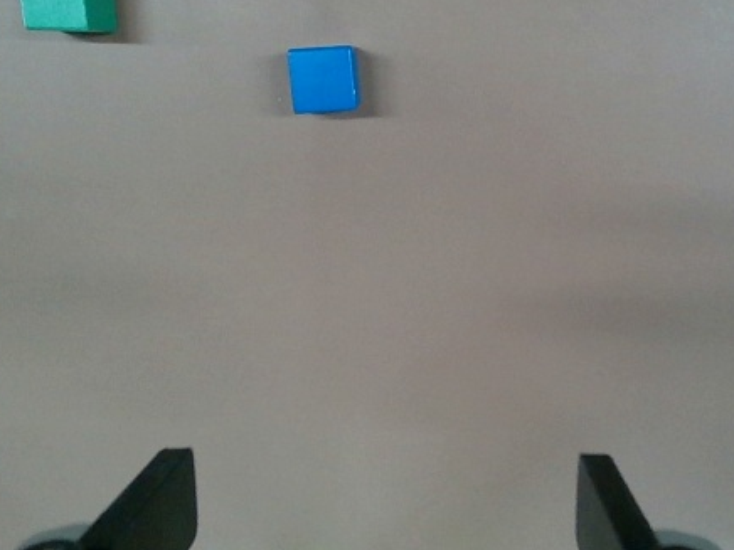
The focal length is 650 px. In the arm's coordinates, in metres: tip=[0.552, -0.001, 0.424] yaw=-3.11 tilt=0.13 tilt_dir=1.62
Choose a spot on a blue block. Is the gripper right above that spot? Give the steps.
Blue block: at (325, 86)
Where the gripper would land: (418, 182)
Offset right in the picture ~ -0.072 m
Offset up in the picture ~ 0.085 m
Picture right, in the arm's axes = (cos(yaw), sin(yaw)) = (cos(-3.11), sin(-3.11)) = (-1.000, -0.032)
Picture up, in the arm's axes = (-sin(yaw), cos(yaw)) = (0.032, -1.000)
Move = offset right * picture right + offset up * picture up = -0.072 * (-1.000, -0.032) + 0.085 * (0.032, -1.000) = (0.075, -0.083) m
Goal = tip + move = (0.552, -0.001) + (0.075, -0.083) = (0.627, -0.084) m
Distance to move = sqrt(0.075**2 + (-0.083)**2) = 0.112 m
Lined up (within 0.02 m)? 0.112 >= 0.02, so no
